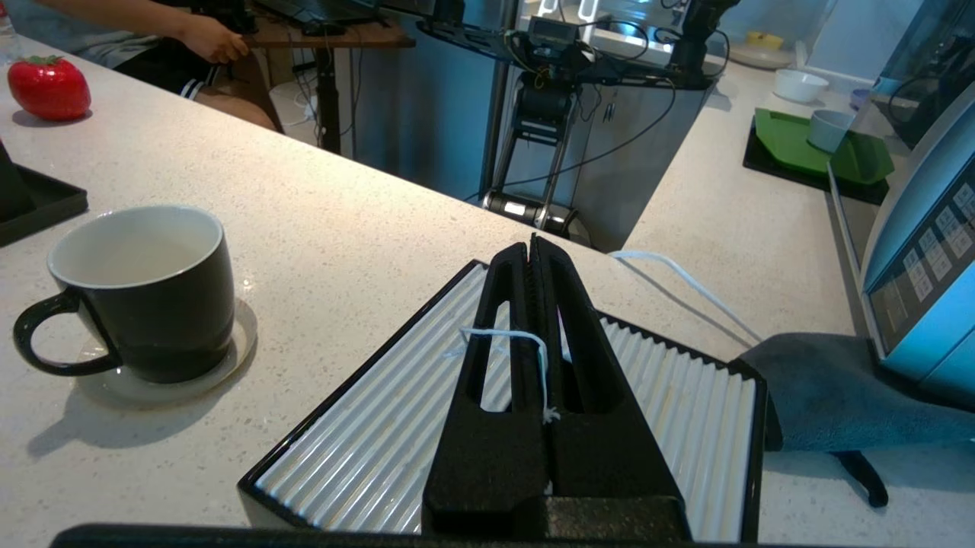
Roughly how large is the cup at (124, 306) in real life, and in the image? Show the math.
True size ~ 10.1 cm
Opposite edges: (120, 366), (132, 209)
Size in the image = sqrt((132 - 120)**2 + (366 - 209)**2) = 157 px
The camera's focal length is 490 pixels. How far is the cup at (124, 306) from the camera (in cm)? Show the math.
Depth = focal length * true size / size in the image = 490 * 10.1 / 157 = 31.5 cm
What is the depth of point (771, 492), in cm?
31.5
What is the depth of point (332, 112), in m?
1.579
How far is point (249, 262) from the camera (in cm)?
43.2
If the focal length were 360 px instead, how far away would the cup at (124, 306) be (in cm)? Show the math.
Depth = focal length * true size / size in the image = 360 * 10.1 / 157 = 23.2 cm
